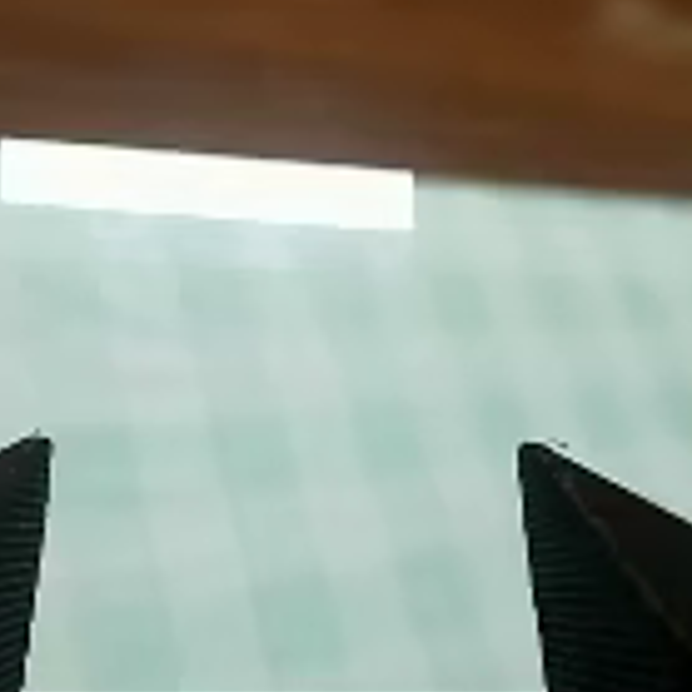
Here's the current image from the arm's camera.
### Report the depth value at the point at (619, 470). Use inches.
25.7

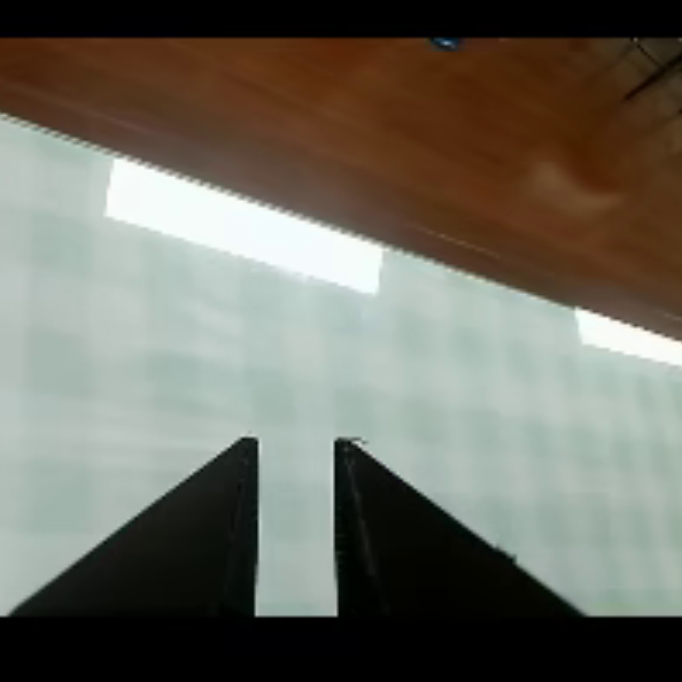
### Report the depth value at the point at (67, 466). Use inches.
18.0

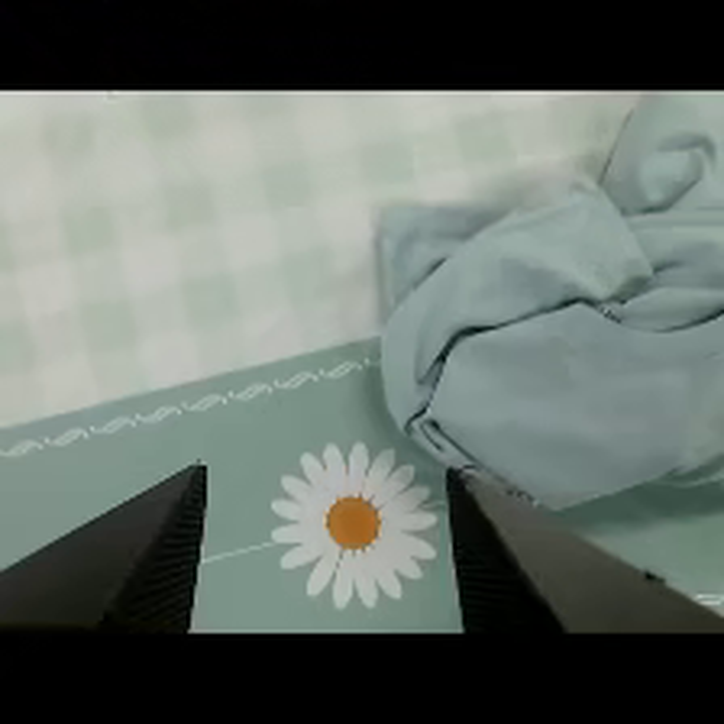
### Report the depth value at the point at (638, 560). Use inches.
22.1

